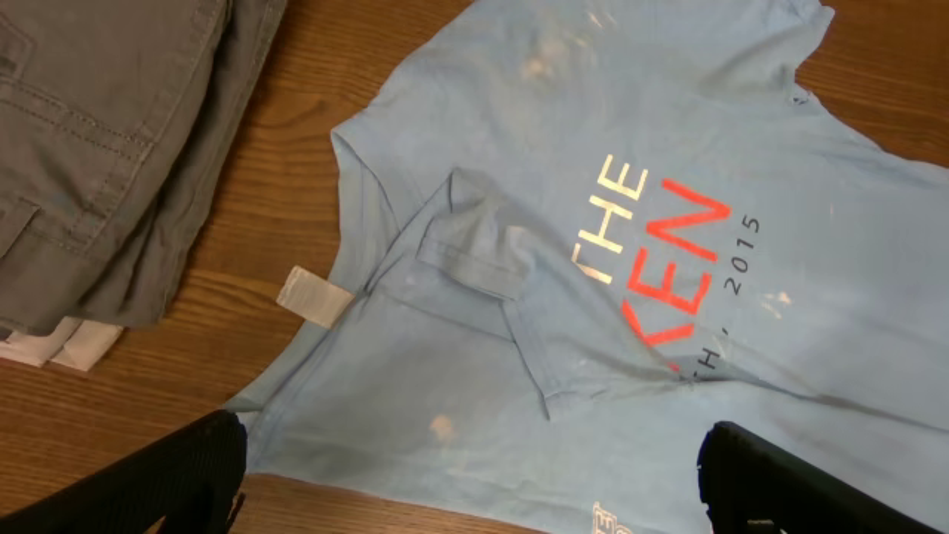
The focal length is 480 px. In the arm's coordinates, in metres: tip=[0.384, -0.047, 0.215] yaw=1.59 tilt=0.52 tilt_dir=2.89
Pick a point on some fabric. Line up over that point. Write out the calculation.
Fabric: pixel (644, 252)
Going straight down, the gripper lands at: (423, 335)
Gap right in the picture ~ 0.152 m
Gap up in the picture ~ 0.056 m
Picture right, in the arm's axes = (cos(yaw), sin(yaw)) = (cos(1.59), sin(1.59)) = (-0.019, 1.000)
Picture up, in the arm's axes = (-sin(yaw), cos(yaw)) = (-1.000, -0.019)
Move = gap right * picture right + gap up * picture up = 0.152 * (-0.019, 1.000) + 0.056 * (-1.000, -0.019) = (-0.059, 0.151) m
Goal = tip + move = (0.384, -0.047) + (-0.059, 0.151) = (0.325, 0.104) m
Length of the move = sqrt((-0.059)**2 + 0.151**2) = 0.162 m
Lined up before the move (within 0.02 m)? 0.162 >= 0.02, so no
